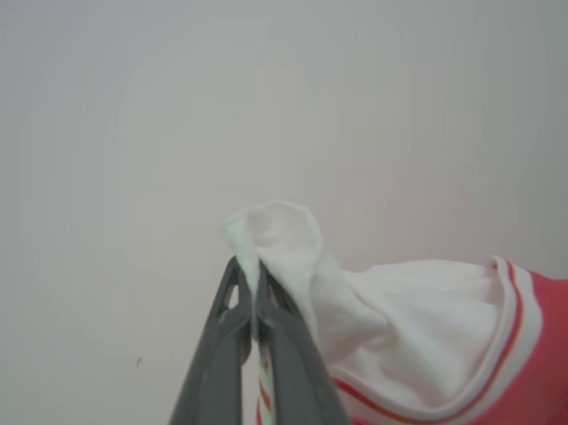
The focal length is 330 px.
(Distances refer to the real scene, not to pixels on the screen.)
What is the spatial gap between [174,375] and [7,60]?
1.058 feet

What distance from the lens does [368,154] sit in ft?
1.116

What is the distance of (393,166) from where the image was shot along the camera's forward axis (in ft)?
1.138

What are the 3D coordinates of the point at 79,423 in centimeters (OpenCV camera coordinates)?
(-19.2, 20.0, 28.7)

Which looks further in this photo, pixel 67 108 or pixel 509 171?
pixel 509 171

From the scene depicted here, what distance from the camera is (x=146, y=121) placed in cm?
29.1

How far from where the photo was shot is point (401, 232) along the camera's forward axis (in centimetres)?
35.0

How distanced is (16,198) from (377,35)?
37.4 cm

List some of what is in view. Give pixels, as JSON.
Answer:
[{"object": "white sleeve", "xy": [416, 318]}]

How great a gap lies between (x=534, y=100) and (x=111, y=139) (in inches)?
16.90

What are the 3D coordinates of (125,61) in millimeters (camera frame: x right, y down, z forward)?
(-144, -138, 289)

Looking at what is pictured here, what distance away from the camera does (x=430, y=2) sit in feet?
1.125

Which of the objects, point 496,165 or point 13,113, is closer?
point 13,113

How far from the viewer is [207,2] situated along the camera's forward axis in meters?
0.302

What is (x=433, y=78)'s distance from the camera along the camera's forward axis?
0.346 metres

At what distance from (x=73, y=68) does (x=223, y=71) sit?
135 mm

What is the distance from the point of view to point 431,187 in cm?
35.6
